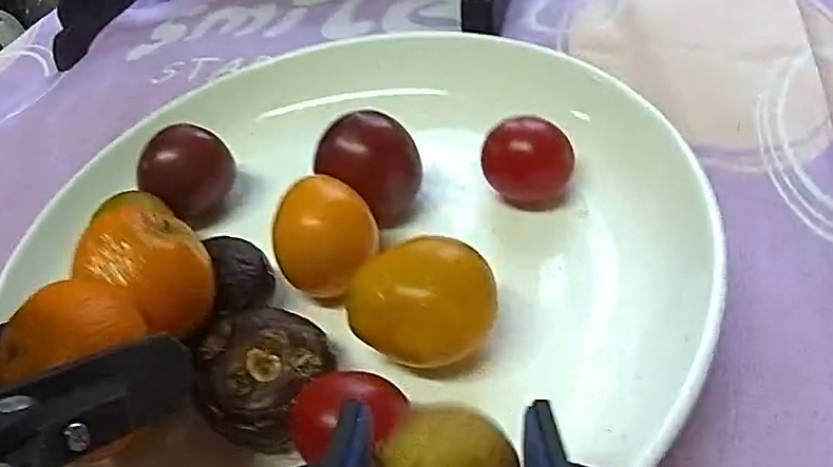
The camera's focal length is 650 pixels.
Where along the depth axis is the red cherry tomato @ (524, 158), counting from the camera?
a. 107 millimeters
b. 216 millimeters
b. 216 millimeters
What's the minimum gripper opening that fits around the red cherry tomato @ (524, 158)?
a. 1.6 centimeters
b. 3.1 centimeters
b. 3.1 centimeters
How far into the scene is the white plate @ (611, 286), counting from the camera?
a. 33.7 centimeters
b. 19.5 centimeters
b. 19.5 centimeters
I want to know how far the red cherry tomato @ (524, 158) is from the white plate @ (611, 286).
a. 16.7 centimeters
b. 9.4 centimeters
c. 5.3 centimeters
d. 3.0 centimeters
c. 5.3 centimeters
